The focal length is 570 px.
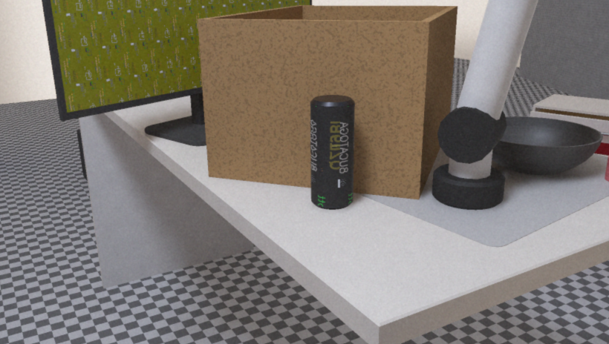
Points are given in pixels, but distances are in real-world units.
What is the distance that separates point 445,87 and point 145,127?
0.548 metres

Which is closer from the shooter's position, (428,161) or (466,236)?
(466,236)

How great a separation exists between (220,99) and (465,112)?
1.055 feet

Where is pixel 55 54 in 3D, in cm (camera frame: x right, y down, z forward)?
(-36.0, -17.0, 81.9)

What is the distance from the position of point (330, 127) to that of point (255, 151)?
0.154 meters

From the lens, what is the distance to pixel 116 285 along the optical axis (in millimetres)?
1818

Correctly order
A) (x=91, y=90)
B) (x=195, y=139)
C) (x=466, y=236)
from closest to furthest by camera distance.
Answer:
(x=466, y=236) → (x=91, y=90) → (x=195, y=139)

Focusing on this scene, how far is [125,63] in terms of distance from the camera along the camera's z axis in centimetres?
90.9

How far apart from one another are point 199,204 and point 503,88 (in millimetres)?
1380

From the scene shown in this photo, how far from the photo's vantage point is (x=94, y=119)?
1644 mm

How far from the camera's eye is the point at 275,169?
0.778 m

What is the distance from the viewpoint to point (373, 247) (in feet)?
1.963

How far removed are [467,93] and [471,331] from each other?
3.530 feet

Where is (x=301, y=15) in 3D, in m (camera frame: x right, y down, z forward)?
(-0.006, -0.300, 1.088)

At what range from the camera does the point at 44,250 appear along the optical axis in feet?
6.769

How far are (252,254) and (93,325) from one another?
0.594m

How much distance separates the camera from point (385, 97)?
0.697 m

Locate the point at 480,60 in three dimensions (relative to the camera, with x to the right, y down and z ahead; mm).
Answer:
(200, -128, 649)

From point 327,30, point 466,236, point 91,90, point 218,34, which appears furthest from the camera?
point 91,90

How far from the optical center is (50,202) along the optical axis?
2.514 meters

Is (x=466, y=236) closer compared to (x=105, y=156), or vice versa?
(x=466, y=236)

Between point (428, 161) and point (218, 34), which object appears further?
point (428, 161)

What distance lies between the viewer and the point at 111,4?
0.870m
